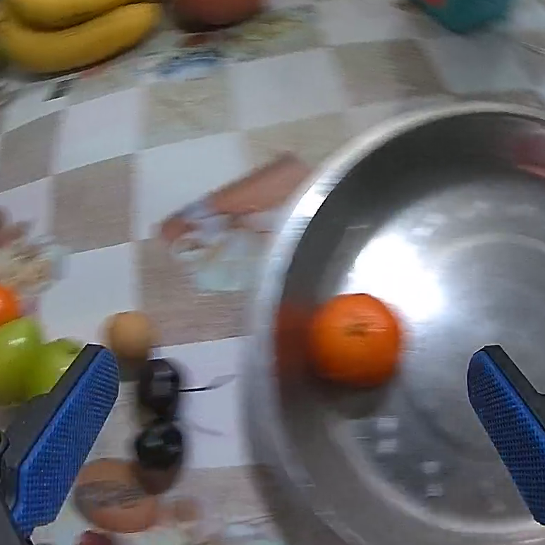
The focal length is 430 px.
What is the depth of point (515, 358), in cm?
17.8
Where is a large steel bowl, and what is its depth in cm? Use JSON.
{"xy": [489, 221], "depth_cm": 21.0}
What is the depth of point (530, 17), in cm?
28.1
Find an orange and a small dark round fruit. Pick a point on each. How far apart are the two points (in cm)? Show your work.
Orange: pixel (356, 333), depth ≈ 16.3 cm
Small dark round fruit: pixel (160, 381), depth ≈ 17.7 cm
Difference across the image ≈ 8.7 cm
Depth difference = 17.7 − 16.3 = 1.4 cm
Straight-line distance = √(difference across the image² + depth difference²) = √(8.7² + 1.4²) = 8.8 cm
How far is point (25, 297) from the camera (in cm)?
22.6
